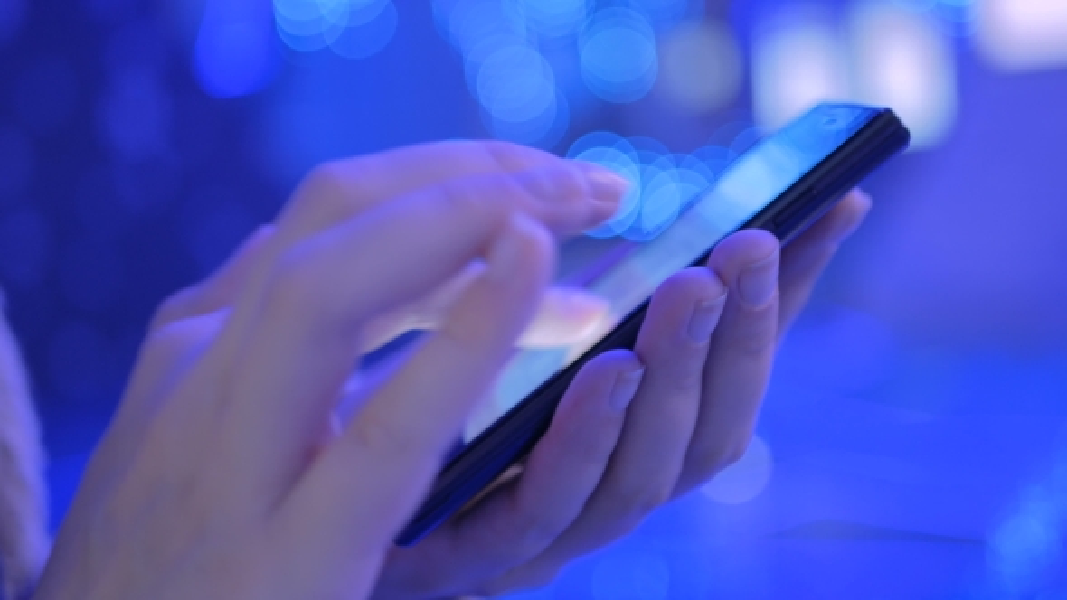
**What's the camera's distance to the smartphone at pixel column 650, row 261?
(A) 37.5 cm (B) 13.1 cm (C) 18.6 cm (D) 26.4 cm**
D

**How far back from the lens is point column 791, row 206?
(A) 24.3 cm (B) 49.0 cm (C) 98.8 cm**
A

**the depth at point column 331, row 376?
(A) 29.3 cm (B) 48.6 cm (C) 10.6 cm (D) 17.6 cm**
D

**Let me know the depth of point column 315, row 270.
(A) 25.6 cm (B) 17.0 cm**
B

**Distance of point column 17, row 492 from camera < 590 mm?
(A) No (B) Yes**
B

